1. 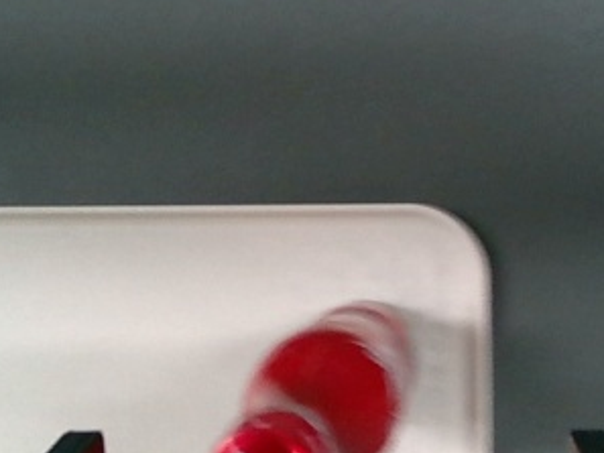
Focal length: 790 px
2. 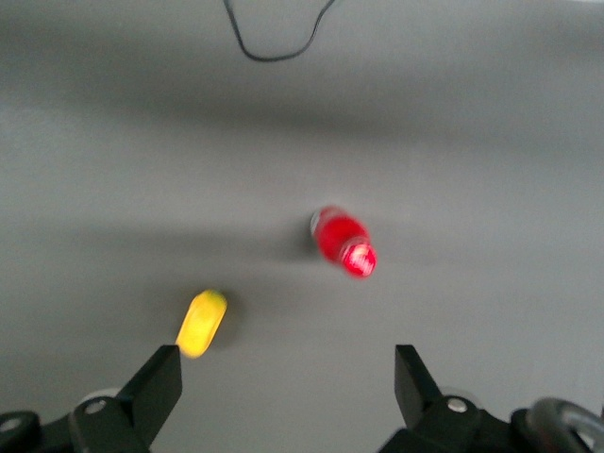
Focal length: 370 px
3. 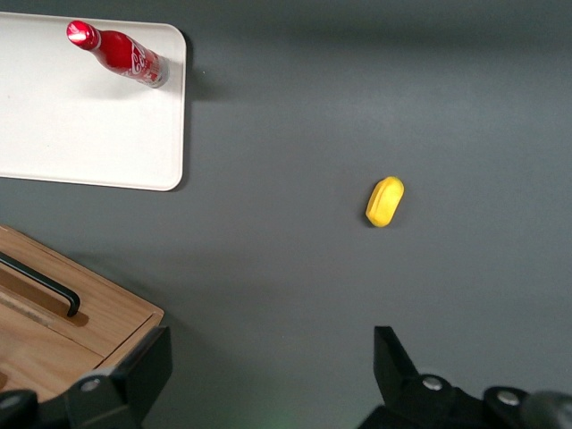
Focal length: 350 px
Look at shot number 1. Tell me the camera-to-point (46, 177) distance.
Around 396 mm.

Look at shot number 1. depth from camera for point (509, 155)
357 mm or so.

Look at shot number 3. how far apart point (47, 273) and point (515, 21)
Somewhere around 837 mm.

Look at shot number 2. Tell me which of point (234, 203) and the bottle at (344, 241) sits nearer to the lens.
The bottle at (344, 241).

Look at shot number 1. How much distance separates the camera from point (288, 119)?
That's 375 mm.

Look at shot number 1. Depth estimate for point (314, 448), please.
Roughly 188 mm from the viewpoint.

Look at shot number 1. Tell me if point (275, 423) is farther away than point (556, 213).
no

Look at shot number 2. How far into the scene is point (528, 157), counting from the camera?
It's roughly 480 mm from the lens.

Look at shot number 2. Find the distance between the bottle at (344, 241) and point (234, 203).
Just about 189 mm.

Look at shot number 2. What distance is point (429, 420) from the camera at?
89 mm or so.

